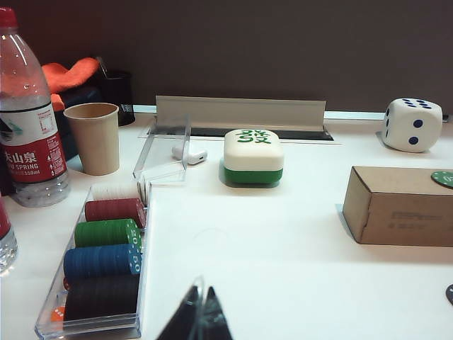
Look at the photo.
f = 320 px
Align with the green chip at 442,177: left or right? -> right
Sideways, where's the rectangular box at 395,205 compared to the fingertips? Give it in centimetres. -> right by 18.0
Robot, how far forward along the gripper's axis is the lid at 8,20 from your fingertips? Give it in centimetres. -> 30.0
To aim straight at the lid at 8,20, how far up or down in the tool frame should the gripper travel? Give it in centimetres. -> up by 5.5
Relative to the gripper, is the lid at 8,20 on the left? (yes/no) -> Yes.
Given the gripper's current pointing direction, how far ahead of the fingertips is the rectangular box at 395,205? Give it in centimetres. -> 22.0
